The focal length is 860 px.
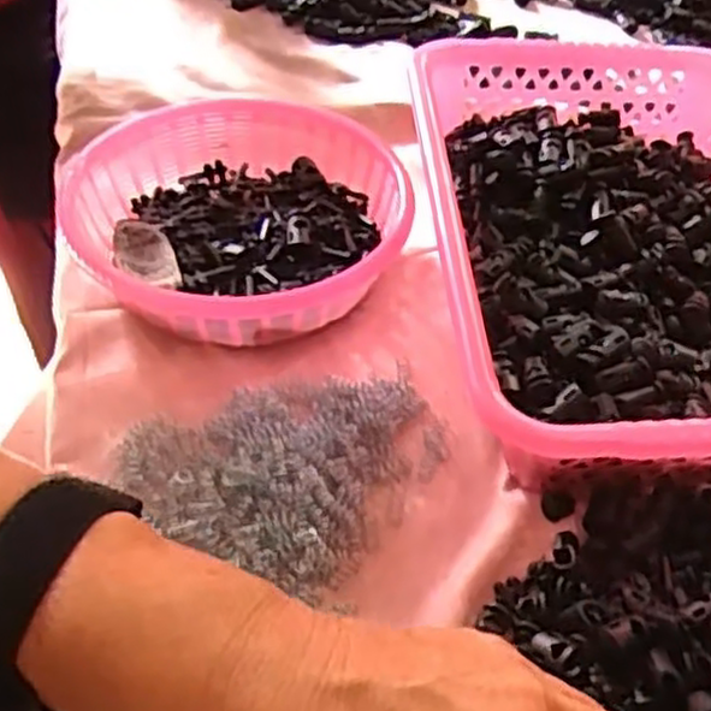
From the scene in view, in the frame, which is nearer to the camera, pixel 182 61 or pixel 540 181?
pixel 540 181

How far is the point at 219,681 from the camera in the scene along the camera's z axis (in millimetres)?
233

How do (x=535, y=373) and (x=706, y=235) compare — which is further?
(x=706, y=235)

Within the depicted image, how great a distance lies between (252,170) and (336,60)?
0.524ft

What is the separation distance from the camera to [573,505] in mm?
373

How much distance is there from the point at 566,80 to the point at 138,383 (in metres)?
0.313

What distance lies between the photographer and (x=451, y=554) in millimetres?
362

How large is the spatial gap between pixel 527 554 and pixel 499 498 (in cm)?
2.8

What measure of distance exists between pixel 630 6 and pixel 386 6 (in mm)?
214

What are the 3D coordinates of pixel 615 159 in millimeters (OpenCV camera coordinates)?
(150, -114, 479)

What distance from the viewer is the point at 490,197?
46.8 centimetres

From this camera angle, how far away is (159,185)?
499mm

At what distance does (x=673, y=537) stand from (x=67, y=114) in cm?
44.5

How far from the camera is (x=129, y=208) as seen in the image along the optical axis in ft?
1.645

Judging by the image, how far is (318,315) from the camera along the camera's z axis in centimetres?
42.5

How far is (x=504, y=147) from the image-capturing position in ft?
1.570

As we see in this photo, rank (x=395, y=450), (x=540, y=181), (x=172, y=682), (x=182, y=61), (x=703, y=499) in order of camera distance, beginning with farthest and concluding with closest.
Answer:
(x=182, y=61), (x=540, y=181), (x=395, y=450), (x=703, y=499), (x=172, y=682)

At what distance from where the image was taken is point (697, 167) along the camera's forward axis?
50.7 centimetres

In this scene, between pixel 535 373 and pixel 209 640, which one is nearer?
pixel 209 640

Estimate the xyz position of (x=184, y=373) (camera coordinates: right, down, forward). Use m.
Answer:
(-0.080, 0.008, 0.432)

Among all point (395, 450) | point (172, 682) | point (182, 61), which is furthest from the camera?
point (182, 61)

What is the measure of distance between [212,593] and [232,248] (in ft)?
0.822

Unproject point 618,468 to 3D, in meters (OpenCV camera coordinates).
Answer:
(0.112, 0.048, 0.358)
